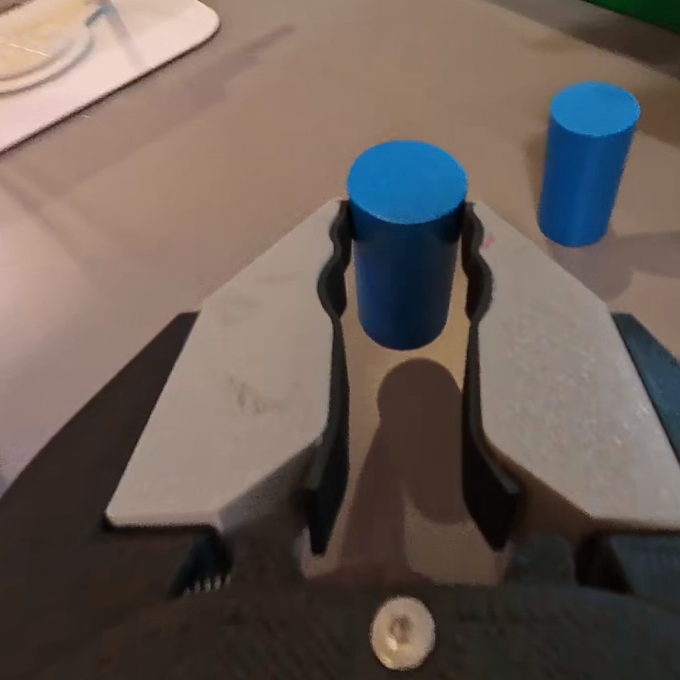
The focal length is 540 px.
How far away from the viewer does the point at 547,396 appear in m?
0.078

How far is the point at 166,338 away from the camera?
0.309 feet

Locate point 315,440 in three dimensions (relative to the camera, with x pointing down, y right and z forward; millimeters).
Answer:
(12, -2, 76)

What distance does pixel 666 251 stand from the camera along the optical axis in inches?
7.97

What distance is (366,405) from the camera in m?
0.203

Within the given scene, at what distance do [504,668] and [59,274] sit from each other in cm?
26.8

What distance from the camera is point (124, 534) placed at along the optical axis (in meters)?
0.070

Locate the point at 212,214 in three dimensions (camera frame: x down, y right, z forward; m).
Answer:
(-0.064, -0.060, 0.268)

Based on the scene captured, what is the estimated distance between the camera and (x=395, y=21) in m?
0.320

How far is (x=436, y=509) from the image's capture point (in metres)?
0.181

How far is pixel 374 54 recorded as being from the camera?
30.8 centimetres

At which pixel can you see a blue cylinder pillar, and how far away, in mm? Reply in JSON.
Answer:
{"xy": [405, 252], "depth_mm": 129}
